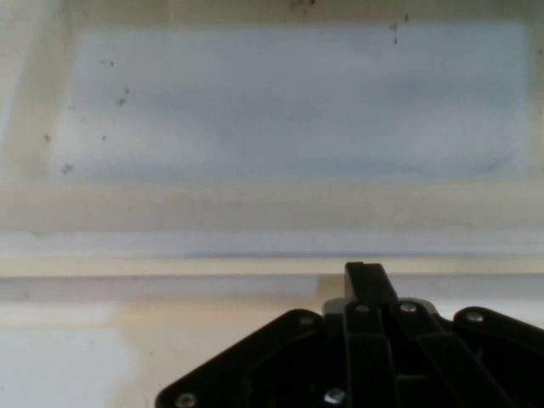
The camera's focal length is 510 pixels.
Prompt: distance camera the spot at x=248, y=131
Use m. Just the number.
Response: 0.352

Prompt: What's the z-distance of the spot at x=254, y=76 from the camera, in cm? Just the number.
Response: 36.0

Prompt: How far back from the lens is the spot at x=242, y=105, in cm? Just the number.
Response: 35.6

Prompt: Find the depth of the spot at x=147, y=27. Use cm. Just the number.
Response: 36.8

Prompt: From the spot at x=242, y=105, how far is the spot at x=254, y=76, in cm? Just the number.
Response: 2.3

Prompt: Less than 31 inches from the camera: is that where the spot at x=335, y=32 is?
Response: yes

